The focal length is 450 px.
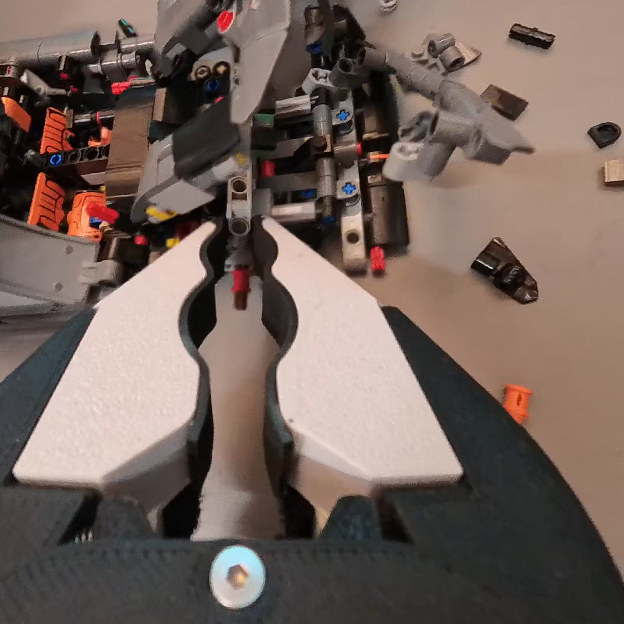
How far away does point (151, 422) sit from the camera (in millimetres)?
70

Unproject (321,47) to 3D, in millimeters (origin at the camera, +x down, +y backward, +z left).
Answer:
(-92, -147, -3)

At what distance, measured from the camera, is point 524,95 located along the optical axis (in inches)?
7.06

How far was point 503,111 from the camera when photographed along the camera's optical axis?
0.578ft

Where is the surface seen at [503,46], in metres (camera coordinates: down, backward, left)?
(-0.109, -0.185, -0.076)

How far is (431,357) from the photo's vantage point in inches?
3.48

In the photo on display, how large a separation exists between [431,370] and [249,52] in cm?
8.5

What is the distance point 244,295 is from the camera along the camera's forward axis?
0.149 meters

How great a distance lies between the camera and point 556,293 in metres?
0.162

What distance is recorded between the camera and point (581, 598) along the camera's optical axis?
6.0 centimetres

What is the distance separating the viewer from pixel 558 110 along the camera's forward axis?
0.578 feet

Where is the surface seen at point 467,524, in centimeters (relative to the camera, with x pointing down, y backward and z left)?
(2.7, -6.5, -1.9)

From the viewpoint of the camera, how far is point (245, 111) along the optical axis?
10.2 cm
